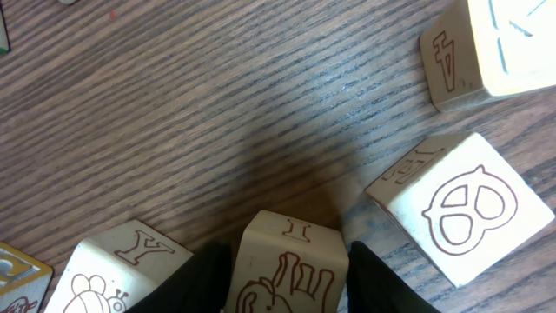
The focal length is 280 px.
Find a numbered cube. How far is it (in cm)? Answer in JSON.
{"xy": [462, 204], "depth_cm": 7.1}
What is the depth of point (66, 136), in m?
0.12
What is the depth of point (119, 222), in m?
0.12
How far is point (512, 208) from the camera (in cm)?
7.0
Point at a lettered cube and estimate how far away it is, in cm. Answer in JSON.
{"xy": [26, 274], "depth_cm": 11.1}
